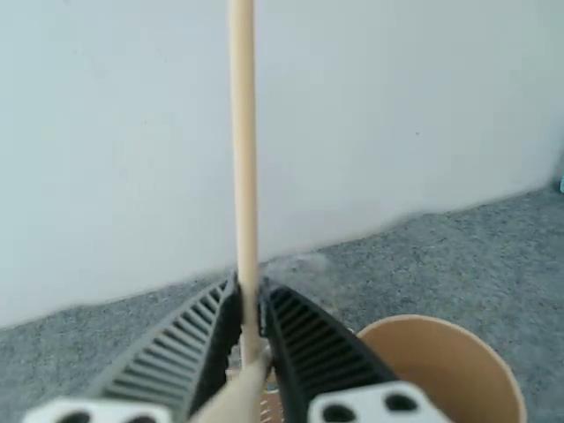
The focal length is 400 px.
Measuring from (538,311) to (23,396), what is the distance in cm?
47.5

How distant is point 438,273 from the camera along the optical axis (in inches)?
16.28

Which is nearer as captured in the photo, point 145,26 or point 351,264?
point 145,26

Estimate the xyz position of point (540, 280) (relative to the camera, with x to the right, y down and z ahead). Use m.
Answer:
(0.263, 0.070, 0.414)

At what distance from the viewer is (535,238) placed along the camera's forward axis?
1.449ft

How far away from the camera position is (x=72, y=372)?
0.348m

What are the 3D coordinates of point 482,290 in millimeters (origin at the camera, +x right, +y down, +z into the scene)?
(199, 78, 406)

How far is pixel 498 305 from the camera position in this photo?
15.65 inches

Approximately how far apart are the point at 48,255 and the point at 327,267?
269mm

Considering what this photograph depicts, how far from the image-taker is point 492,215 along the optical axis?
0.458 metres

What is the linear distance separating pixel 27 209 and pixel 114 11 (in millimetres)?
191

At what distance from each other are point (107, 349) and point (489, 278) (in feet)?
1.234

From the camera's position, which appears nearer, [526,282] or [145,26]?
[145,26]

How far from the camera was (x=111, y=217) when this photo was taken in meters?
0.366

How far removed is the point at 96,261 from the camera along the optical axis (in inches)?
15.44

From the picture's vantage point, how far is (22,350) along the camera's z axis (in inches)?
14.19
